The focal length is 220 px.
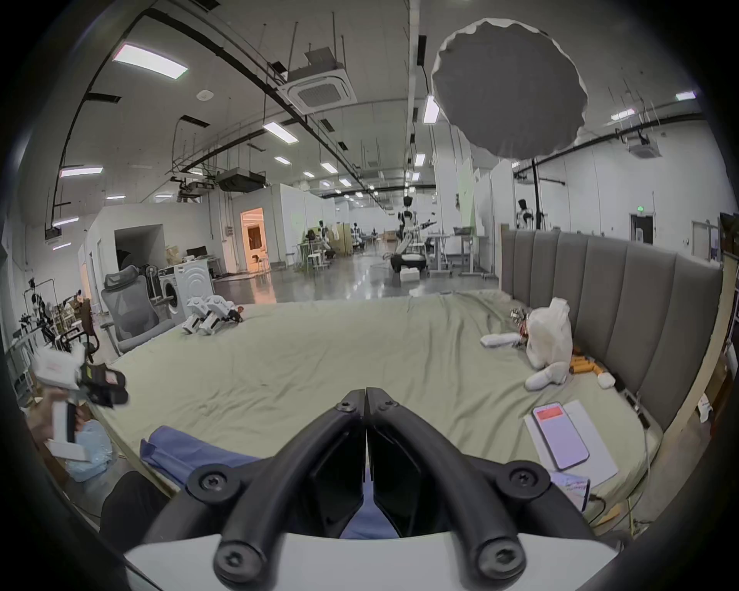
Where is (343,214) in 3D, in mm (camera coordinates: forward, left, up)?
(7179, 911, 2799)

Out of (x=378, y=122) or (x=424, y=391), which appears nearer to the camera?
(x=424, y=391)

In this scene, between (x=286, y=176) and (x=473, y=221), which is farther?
(x=286, y=176)

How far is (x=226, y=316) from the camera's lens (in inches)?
39.67

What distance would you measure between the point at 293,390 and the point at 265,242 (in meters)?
7.52

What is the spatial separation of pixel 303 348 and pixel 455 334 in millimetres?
528

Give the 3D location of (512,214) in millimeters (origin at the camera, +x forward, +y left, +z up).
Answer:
(2236, -1777, 1023)

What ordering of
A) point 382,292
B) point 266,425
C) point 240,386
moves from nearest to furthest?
point 266,425 → point 240,386 → point 382,292

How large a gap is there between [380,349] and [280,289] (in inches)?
153.65

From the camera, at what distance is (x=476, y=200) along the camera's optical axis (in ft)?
11.39

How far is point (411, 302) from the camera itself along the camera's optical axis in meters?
1.09

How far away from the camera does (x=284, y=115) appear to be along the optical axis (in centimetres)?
388.4

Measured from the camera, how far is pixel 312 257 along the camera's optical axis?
5.94 meters

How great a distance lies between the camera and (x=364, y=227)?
7148 mm

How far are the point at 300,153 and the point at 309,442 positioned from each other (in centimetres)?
864.0

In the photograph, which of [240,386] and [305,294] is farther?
[305,294]

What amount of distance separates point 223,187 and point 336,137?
4.34 meters

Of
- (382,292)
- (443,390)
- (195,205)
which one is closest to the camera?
(443,390)

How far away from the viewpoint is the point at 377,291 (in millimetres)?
3349

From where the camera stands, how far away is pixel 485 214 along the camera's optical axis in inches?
131.73

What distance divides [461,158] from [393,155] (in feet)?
9.04

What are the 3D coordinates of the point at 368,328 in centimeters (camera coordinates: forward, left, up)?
(85.7, 0.4, -12.6)

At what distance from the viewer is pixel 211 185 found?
5713 mm
